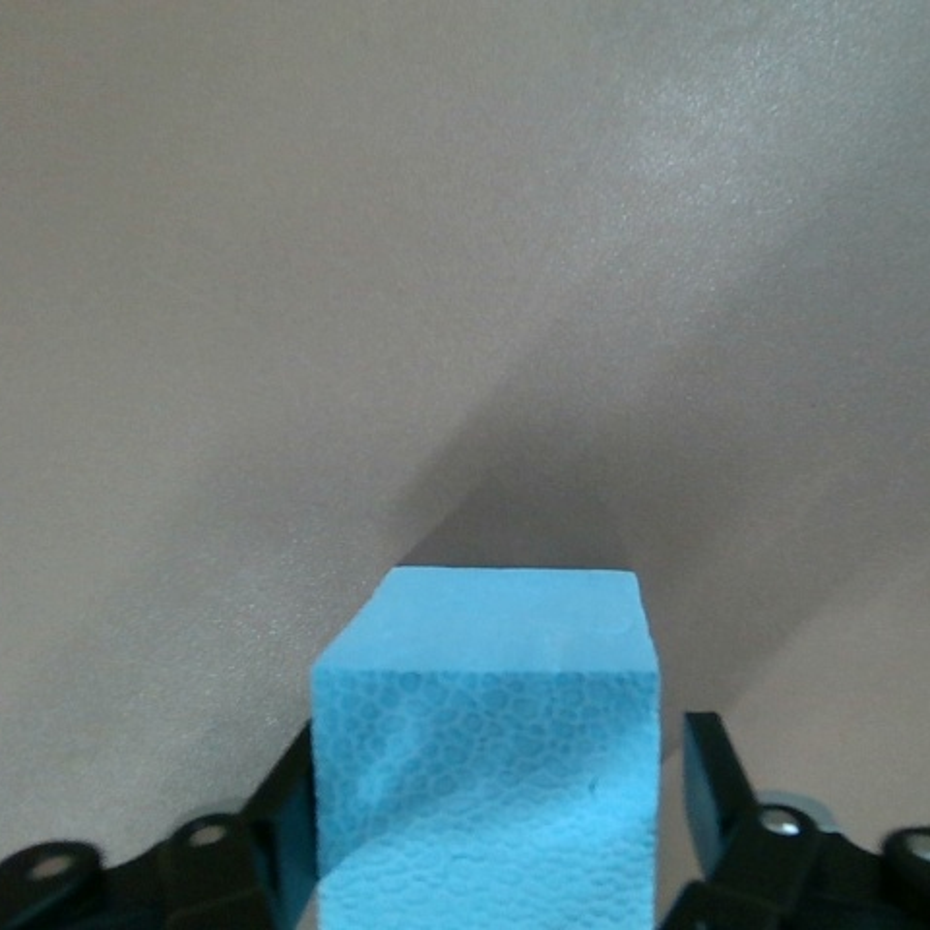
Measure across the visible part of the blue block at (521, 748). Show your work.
Physical size ≈ 5.7 cm
Edge pixels: (314, 748), (659, 748)
Apparent size = 659 - 314 = 345 px
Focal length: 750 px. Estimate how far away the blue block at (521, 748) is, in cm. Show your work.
Distance = focal length × physical size / apparent size = 750 × 5.7 / 345 = 12.4 cm
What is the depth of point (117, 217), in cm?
17.4
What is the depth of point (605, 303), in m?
0.175
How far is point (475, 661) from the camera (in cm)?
12.4
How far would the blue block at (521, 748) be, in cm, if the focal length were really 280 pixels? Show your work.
Distance = focal length × physical size / apparent size = 280 × 5.7 / 345 = 4.6 cm
